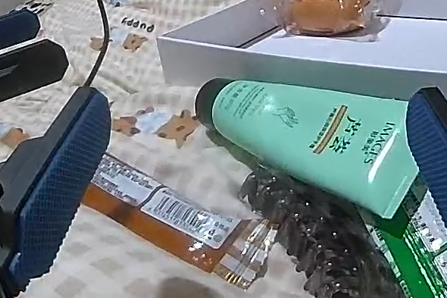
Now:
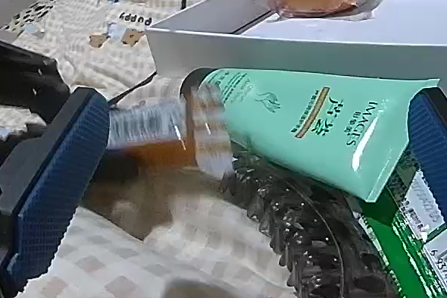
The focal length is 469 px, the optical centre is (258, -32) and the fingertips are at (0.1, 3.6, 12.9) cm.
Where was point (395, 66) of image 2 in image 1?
[403, 88]
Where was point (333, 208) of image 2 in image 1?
[347, 222]
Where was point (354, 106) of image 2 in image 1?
[372, 126]
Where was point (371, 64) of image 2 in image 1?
[380, 85]
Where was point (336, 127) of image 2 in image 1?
[353, 145]
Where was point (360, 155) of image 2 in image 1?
[375, 172]
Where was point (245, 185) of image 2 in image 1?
[263, 196]
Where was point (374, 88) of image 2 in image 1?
[389, 109]
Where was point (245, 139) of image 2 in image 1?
[263, 152]
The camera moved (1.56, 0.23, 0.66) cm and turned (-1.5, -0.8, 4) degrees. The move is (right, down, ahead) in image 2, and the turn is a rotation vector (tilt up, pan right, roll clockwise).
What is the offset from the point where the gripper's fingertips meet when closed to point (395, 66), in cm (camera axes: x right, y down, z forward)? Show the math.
In image 1: (403, 88)
Lens distortion: too large to triangulate
Estimated depth ~ 20.8 cm
Right of the camera ~ 6.4 cm
Down from the camera ~ 4.6 cm
Offset = (right, down, depth) - fingertips = (6.4, 4.6, 20.8) - (0.1, 3.6, 12.9) = (6.3, 1.0, 7.9) cm
Between the fingers? no
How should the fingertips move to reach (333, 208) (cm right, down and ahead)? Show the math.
In image 1: (347, 222)
Lens distortion: too large to triangulate
Estimated depth ~ 15.4 cm
Right of the camera ~ 2.8 cm
Down from the camera ~ 8.8 cm
Offset = (right, down, depth) - fingertips = (2.8, 8.8, 15.4) - (0.1, 3.6, 12.9) = (2.7, 5.2, 2.5) cm
Between the fingers? no
